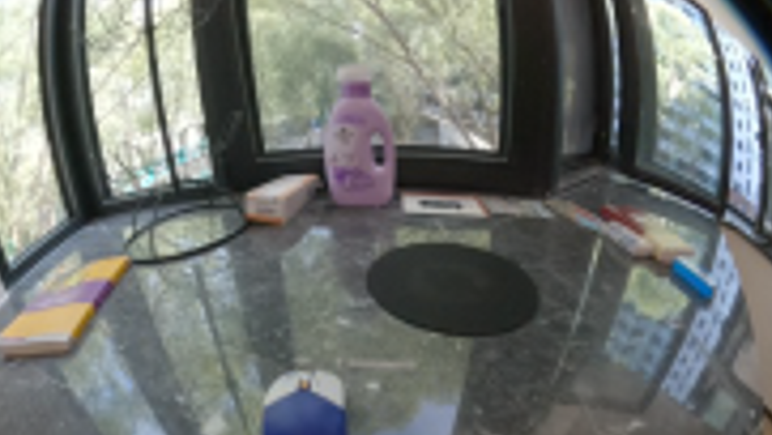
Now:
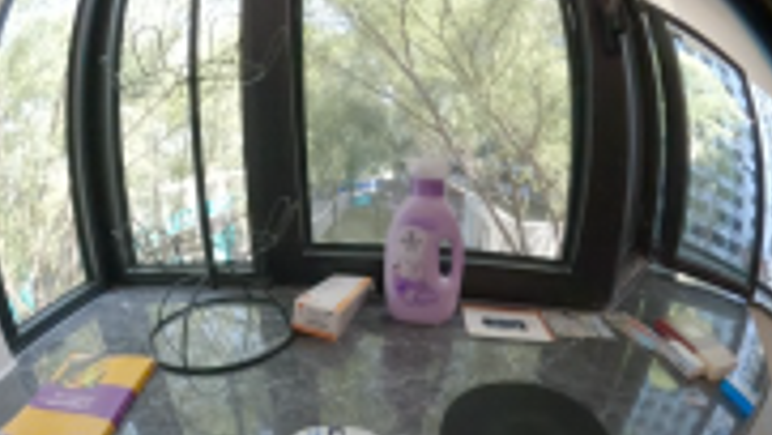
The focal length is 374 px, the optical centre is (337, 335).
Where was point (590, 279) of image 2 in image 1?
[528, 168]
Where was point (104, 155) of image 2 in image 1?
[77, 107]
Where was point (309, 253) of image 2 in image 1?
[262, 160]
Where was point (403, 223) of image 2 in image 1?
[336, 121]
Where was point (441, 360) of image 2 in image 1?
[375, 231]
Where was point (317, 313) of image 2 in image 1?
[265, 202]
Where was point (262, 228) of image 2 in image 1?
[217, 141]
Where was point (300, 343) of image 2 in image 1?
[253, 229]
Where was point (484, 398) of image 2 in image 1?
[410, 254]
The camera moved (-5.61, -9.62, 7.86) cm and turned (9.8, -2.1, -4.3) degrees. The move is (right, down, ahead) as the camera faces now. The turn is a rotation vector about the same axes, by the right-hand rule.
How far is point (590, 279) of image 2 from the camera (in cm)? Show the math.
Same point in image 1: (528, 168)
Lens distortion: too large to triangulate
Depth by eye ~ 62.6 cm
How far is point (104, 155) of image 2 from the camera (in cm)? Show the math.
Same point in image 1: (77, 107)
Lens distortion: too large to triangulate
Depth by eye ~ 68.4 cm
